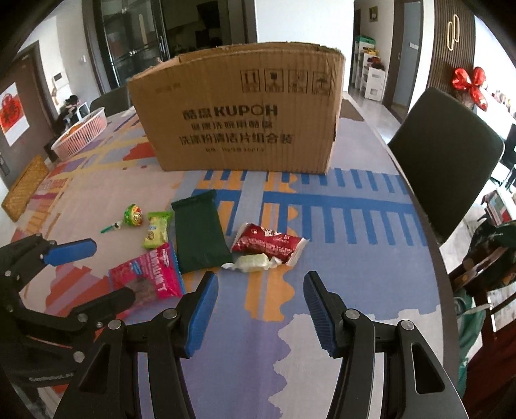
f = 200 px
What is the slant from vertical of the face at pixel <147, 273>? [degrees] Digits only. 81
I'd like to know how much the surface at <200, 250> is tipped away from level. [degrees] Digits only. 3
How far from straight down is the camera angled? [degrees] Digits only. 40
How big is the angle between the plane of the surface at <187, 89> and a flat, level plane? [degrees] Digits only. 87
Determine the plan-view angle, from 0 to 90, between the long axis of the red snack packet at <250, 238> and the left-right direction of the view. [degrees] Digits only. 19
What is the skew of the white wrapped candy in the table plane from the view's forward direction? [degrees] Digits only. 90
